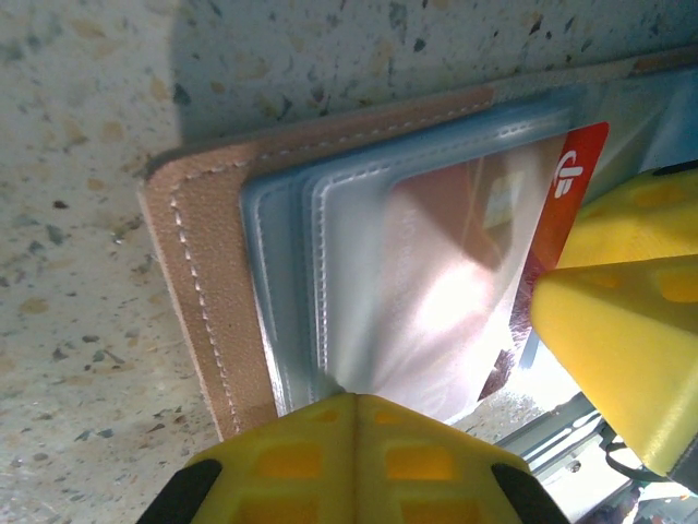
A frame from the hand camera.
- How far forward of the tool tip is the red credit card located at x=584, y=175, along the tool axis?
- around 2.7 centimeters
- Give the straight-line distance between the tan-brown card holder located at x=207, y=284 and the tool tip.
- around 4.8 centimeters
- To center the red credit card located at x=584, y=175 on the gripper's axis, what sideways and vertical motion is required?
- 5.1 centimeters to the right and 4.7 centimeters up
